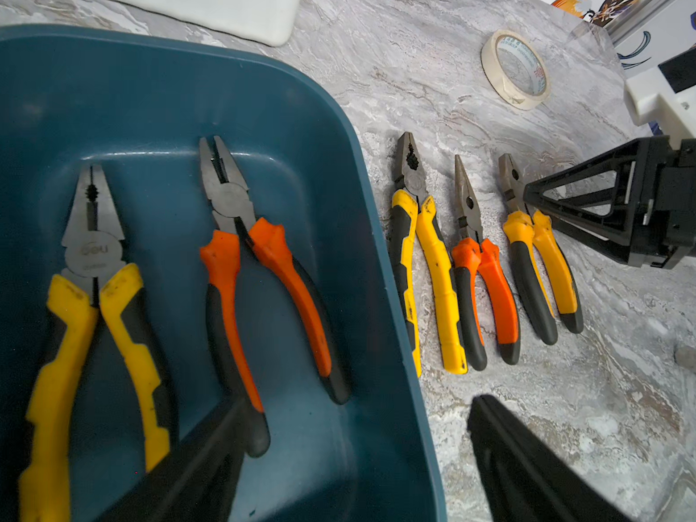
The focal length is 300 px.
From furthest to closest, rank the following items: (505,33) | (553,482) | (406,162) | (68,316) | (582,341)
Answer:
(505,33) > (582,341) > (406,162) > (68,316) > (553,482)

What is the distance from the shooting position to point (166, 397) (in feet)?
0.455

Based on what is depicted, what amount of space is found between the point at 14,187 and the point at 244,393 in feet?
0.440

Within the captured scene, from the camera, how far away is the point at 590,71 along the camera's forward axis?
0.432 m

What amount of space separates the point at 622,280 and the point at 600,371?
0.371 ft

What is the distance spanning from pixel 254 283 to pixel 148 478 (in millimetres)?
114

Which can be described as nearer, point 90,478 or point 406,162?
point 90,478

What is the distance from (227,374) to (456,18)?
0.414 metres

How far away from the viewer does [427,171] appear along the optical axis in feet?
0.840

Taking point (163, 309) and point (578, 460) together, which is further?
point (578, 460)

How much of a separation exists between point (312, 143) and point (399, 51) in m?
0.183

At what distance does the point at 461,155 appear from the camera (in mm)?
277

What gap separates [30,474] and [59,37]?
0.154 m

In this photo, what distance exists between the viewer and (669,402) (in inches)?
11.50

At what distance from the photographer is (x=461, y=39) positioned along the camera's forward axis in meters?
0.328

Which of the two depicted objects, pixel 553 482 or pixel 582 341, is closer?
pixel 553 482

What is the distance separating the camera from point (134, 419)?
0.145 m

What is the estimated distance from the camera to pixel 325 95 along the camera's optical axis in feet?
0.506

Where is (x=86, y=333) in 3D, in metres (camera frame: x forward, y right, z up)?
(0.137, -0.114, -0.030)

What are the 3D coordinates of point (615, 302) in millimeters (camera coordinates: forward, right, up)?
(303, 280, -41)

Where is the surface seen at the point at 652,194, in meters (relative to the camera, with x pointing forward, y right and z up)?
(0.207, 0.223, 0.045)

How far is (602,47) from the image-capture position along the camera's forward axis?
1.560 feet

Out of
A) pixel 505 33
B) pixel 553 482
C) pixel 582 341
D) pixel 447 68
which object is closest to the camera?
pixel 553 482
